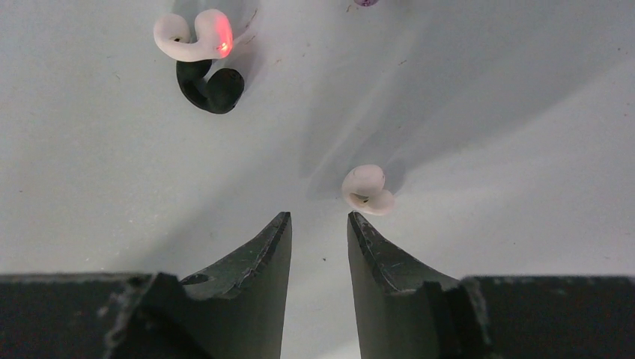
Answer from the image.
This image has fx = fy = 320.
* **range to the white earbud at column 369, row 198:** 16 centimetres.
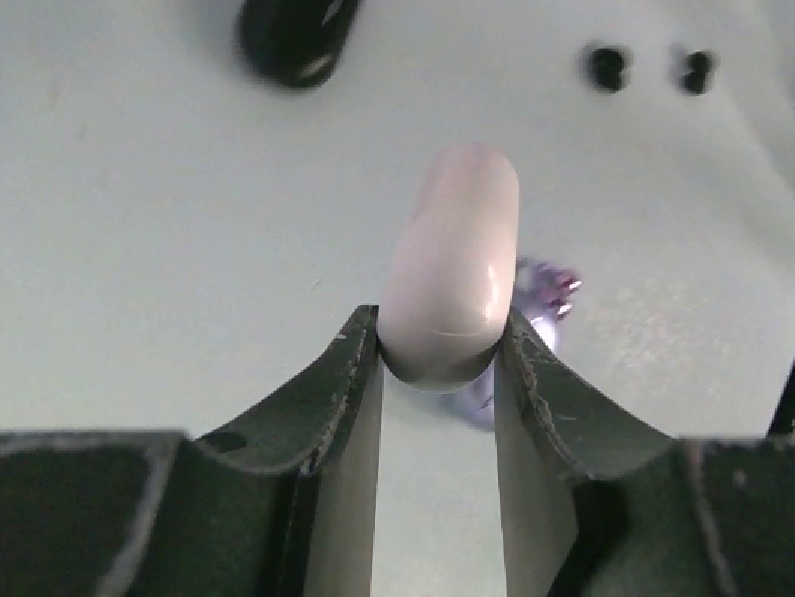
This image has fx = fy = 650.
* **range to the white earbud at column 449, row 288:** 12 centimetres.
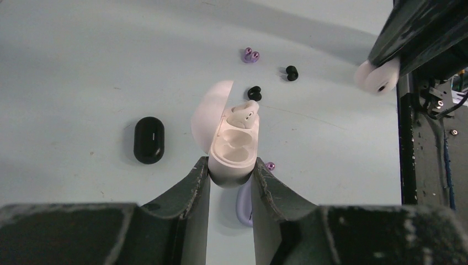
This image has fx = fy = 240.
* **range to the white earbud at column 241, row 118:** 13 centimetres.
